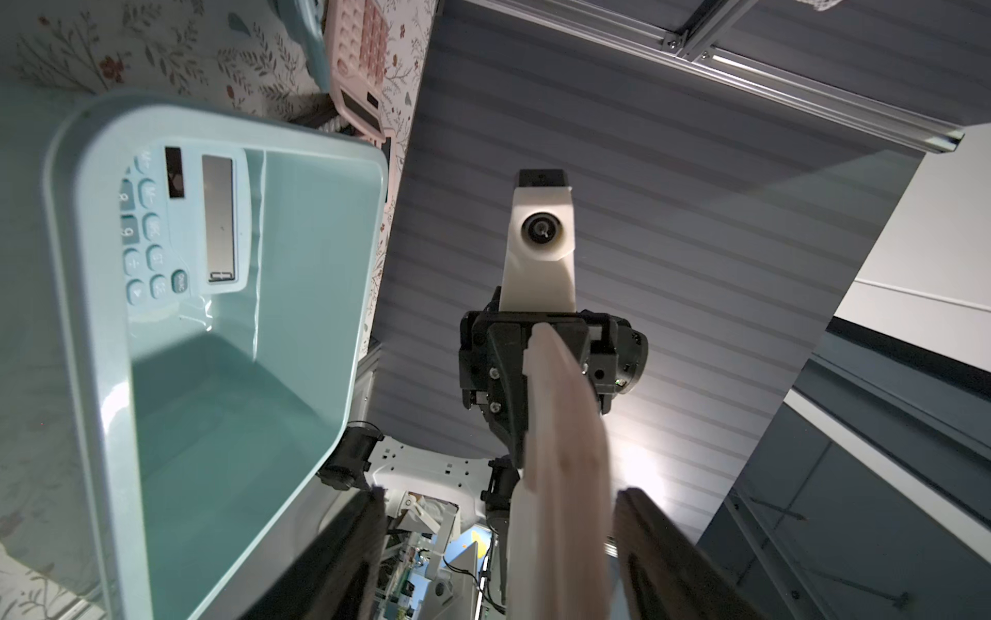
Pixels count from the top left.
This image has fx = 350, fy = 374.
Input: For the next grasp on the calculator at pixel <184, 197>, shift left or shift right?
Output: left
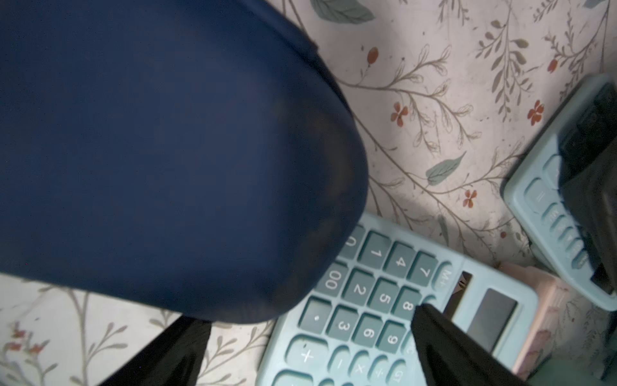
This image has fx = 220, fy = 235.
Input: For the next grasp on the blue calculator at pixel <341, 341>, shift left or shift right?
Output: right
